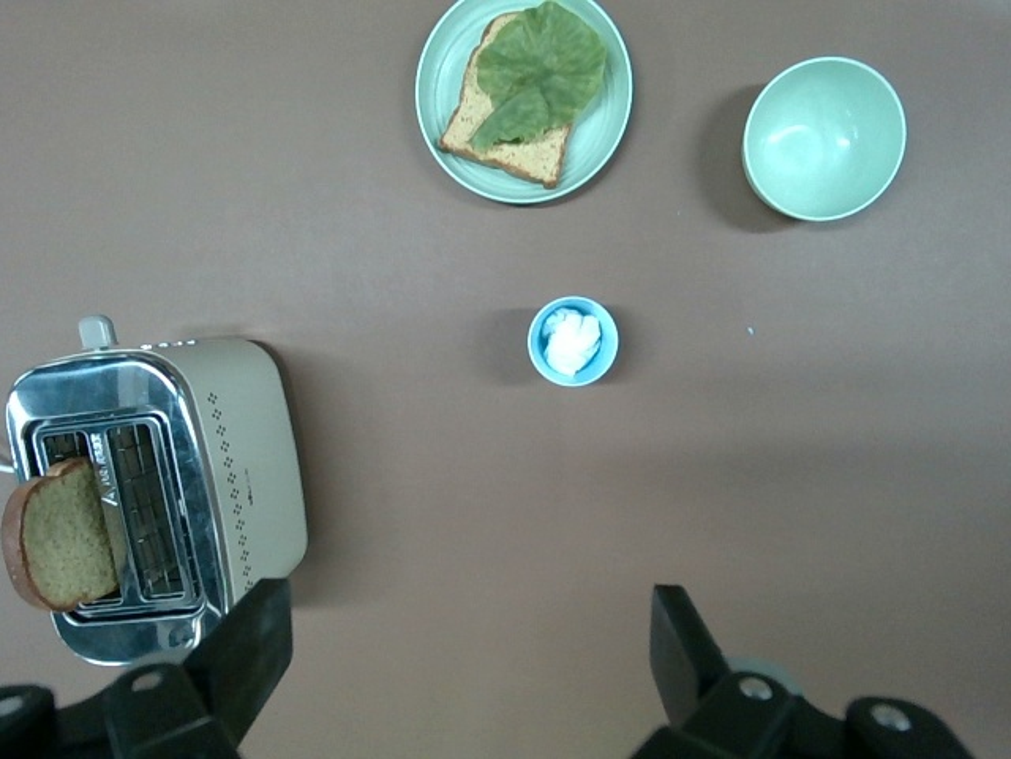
What's the minimum gripper opening that fits around the pale green bowl?
Answer:
13.2cm.
I need to know which is nearer the camera, the plate or the toaster.
Answer:
The toaster.
distance from the plate at (454, 38) to the pale green bowl at (826, 125)?
Answer:
35.2cm.
